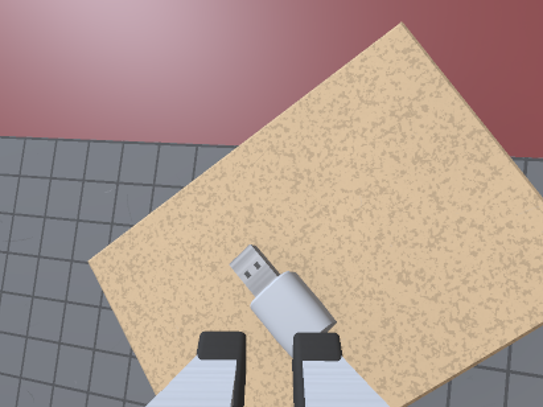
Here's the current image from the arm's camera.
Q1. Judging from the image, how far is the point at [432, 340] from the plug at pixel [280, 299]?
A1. Approx. 0.039 m

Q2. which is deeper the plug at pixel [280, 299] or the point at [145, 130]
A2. The point at [145, 130]

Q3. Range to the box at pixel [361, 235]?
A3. Approx. 0.142 m

